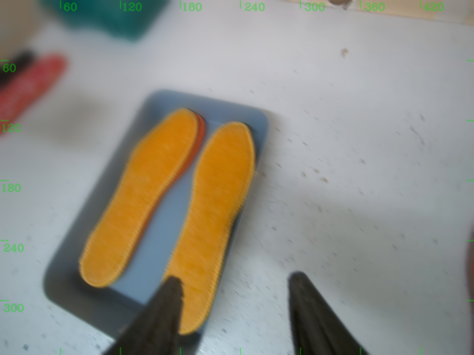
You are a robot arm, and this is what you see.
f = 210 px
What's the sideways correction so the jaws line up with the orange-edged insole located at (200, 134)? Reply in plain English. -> It's 4.9 cm to the left.
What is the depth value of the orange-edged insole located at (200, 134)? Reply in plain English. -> The orange-edged insole located at (200, 134) sits about 30.3 cm away.
